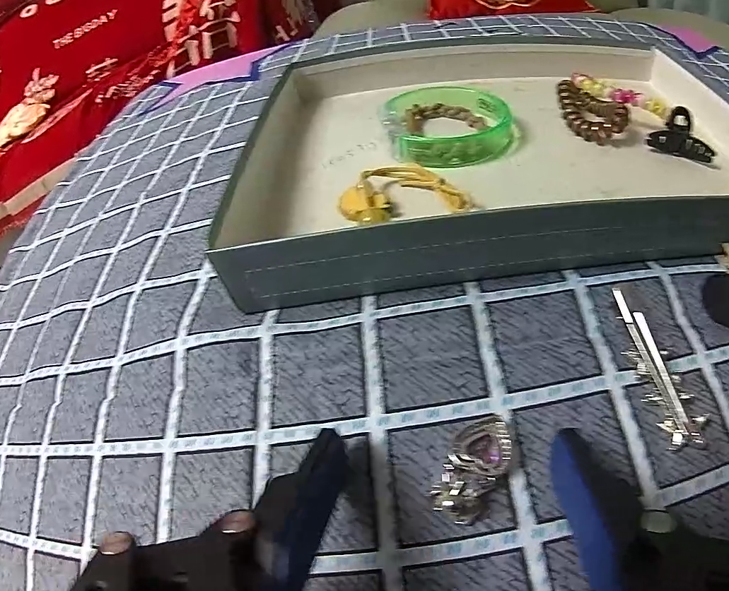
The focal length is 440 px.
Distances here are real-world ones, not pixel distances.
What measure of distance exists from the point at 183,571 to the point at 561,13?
1.12 m

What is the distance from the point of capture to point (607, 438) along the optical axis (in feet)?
0.37

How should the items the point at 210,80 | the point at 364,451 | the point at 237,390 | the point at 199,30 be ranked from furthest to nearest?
the point at 199,30 > the point at 210,80 > the point at 237,390 > the point at 364,451

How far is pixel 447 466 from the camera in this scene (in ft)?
0.39

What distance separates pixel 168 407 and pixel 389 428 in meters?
0.09

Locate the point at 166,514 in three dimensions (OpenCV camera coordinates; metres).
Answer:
(-0.072, 0.072, 0.126)

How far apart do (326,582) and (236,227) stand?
13.7cm

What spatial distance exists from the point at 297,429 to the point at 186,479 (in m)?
0.04

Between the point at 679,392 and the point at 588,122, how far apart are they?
6.41 inches

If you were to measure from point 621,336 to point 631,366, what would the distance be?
1.3 centimetres

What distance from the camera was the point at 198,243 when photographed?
22.0 cm

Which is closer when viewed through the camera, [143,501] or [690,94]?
[143,501]

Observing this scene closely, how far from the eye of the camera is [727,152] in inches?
7.72

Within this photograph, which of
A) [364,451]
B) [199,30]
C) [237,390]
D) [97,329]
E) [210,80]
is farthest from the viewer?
[199,30]

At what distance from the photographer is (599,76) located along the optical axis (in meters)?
0.28

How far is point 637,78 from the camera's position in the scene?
27.4 cm

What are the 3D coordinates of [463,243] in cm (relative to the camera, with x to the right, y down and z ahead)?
(3.4, -1.8, 14.7)

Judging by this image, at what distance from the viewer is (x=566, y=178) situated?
0.632 feet

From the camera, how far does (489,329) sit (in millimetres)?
147

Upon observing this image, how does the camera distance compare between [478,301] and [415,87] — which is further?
[415,87]

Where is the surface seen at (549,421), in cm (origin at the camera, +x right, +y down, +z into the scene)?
(5.6, 3.9, 12.1)

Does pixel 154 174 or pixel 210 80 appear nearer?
pixel 154 174

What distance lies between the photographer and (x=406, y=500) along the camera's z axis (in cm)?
11.6
